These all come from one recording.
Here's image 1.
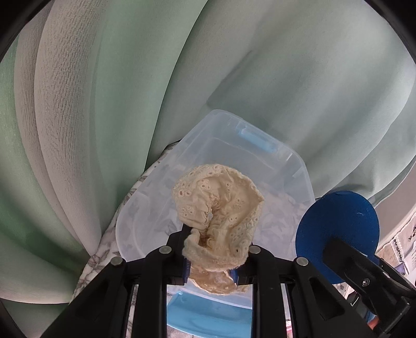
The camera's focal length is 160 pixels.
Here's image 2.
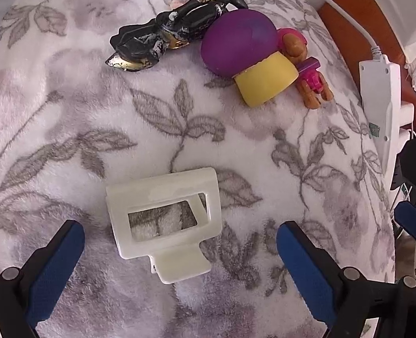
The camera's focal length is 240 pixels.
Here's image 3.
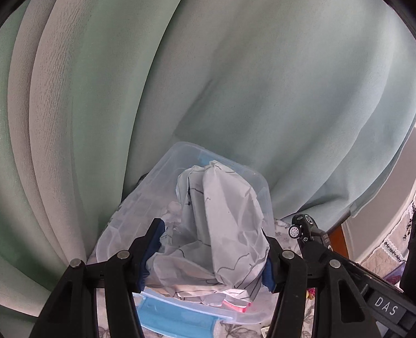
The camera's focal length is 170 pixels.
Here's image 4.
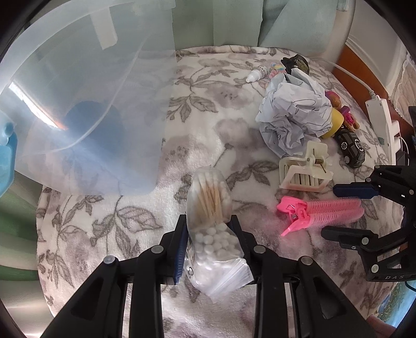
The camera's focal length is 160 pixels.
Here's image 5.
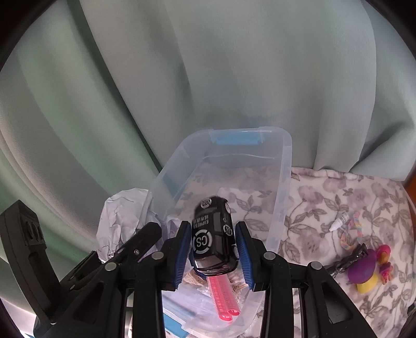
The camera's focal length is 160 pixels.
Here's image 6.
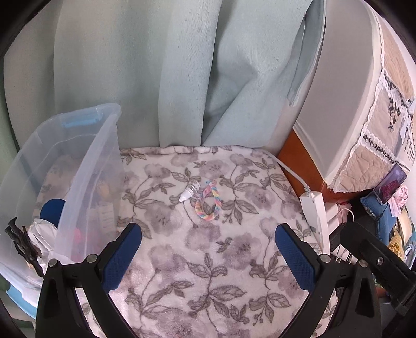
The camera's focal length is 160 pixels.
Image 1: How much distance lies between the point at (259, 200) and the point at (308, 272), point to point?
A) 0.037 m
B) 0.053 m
B
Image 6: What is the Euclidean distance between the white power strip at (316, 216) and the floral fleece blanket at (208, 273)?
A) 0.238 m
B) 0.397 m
A
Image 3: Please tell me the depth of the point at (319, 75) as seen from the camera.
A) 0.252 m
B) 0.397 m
A
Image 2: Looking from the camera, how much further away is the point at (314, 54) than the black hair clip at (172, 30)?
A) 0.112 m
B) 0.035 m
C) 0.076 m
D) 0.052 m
A
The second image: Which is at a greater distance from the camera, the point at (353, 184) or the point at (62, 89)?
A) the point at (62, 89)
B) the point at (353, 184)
B
